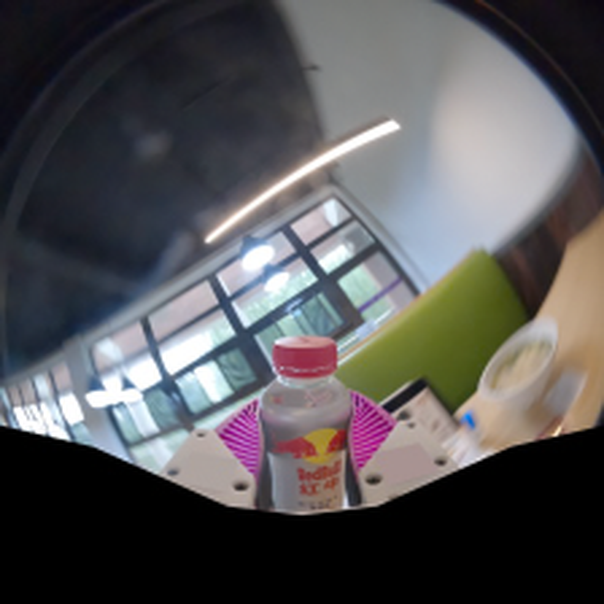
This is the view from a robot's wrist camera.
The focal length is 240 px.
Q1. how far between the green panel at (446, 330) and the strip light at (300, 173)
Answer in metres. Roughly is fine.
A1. 1.0 meters

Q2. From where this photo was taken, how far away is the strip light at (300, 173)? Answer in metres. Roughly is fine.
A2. 0.9 meters

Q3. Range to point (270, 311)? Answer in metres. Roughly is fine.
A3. 3.0 meters

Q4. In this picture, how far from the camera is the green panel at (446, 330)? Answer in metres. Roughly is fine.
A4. 0.9 meters

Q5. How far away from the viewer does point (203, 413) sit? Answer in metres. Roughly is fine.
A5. 2.6 meters

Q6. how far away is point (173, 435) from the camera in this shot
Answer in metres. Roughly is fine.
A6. 2.4 meters

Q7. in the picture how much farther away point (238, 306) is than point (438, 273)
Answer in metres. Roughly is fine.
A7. 0.8 meters

